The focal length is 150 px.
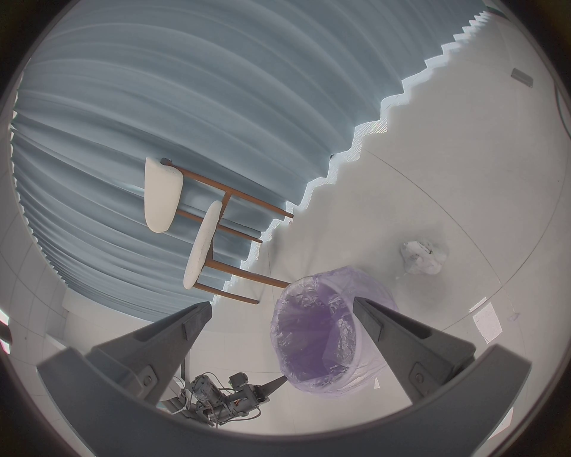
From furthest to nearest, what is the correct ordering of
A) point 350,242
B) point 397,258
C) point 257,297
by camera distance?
1. point 257,297
2. point 350,242
3. point 397,258

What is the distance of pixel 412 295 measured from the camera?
1.017 ft

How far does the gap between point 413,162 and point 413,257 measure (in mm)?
338

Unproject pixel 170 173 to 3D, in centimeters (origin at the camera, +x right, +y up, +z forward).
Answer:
(-43.6, 21.1, 48.2)

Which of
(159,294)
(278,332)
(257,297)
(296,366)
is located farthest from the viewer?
(159,294)

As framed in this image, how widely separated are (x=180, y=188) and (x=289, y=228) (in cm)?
62.1

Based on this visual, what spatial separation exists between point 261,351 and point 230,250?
68.1 centimetres

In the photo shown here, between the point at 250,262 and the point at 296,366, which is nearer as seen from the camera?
the point at 296,366

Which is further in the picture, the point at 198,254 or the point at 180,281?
the point at 180,281

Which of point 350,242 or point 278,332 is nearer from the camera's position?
point 278,332

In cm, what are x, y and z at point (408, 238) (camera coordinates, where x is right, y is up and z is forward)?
(35.3, -2.7, 36.8)

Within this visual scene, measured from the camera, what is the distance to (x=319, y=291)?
28.8cm

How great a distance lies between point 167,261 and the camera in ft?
3.273

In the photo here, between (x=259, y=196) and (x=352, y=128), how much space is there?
0.587 metres

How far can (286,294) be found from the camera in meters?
0.346

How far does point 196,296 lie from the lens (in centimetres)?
144.8

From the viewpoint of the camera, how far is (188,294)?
139.7cm

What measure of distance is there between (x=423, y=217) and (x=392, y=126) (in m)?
0.447

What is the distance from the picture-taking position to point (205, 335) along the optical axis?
1535mm

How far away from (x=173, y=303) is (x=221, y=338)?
870 millimetres

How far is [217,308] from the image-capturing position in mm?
1433

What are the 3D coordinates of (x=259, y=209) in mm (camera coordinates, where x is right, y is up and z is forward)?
(-140, 104, 824)

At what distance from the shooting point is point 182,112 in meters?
0.473
